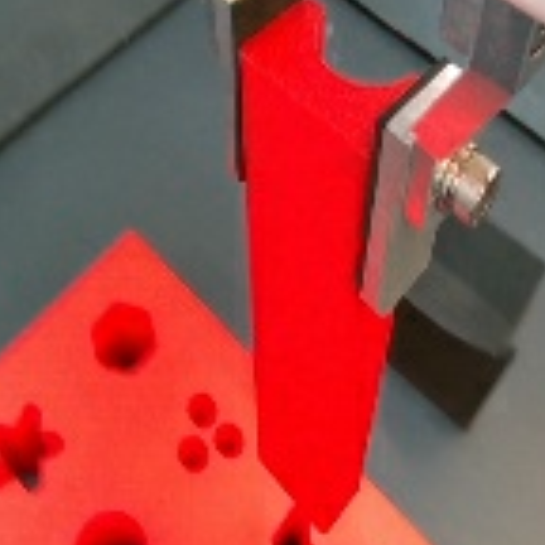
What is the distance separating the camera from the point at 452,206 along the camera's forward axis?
0.104m

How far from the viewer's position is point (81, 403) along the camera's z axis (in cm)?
31.4

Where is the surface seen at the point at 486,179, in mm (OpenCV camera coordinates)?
(36, -12, 100)

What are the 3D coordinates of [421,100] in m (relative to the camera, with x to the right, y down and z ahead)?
(0.026, -0.023, 0.106)

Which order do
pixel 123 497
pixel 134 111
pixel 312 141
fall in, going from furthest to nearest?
pixel 134 111, pixel 123 497, pixel 312 141

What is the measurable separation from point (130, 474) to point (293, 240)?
19.2cm

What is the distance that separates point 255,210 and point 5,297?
302 millimetres

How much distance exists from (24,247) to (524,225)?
1.242ft

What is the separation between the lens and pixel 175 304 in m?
0.347

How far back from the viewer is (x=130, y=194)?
0.447 m

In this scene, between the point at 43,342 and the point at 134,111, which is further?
the point at 134,111

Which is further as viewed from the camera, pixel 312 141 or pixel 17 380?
pixel 17 380

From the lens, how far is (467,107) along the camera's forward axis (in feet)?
0.335

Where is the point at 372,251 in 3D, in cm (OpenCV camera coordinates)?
(2.0, -0.3, 12.1)

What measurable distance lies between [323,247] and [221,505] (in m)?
0.188

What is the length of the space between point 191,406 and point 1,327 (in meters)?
0.148

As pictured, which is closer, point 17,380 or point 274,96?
point 274,96

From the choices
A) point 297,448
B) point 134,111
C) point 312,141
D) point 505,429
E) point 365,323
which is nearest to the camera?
point 312,141

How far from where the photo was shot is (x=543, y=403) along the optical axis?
39.9cm

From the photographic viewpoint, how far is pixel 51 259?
414 mm

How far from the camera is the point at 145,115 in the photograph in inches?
19.10

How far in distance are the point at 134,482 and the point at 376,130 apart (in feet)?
0.761

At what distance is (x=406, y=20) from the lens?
55.9 centimetres
